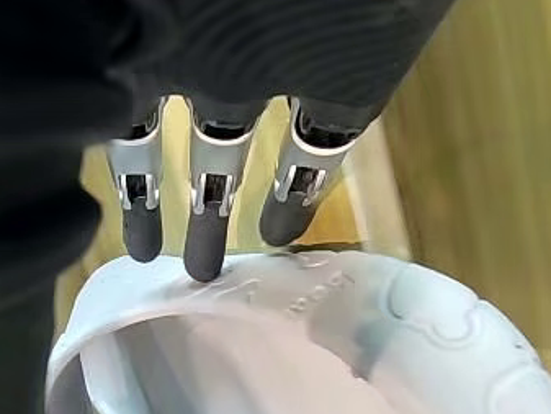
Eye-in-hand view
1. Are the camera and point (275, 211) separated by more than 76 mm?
Yep
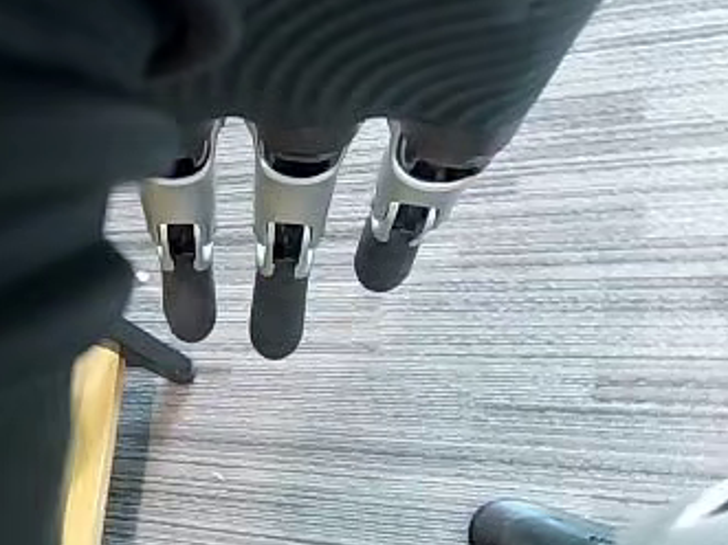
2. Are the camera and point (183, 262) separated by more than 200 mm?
Nope
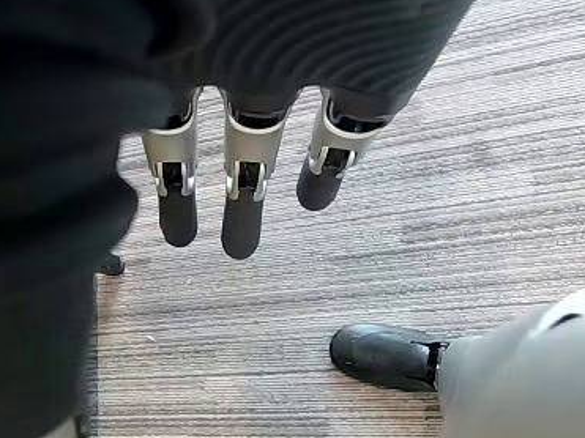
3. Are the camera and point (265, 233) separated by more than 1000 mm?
Nope
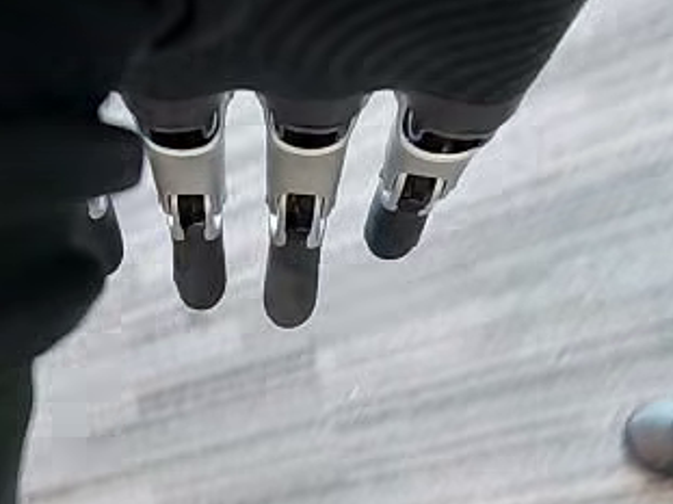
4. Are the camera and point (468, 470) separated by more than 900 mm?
Nope
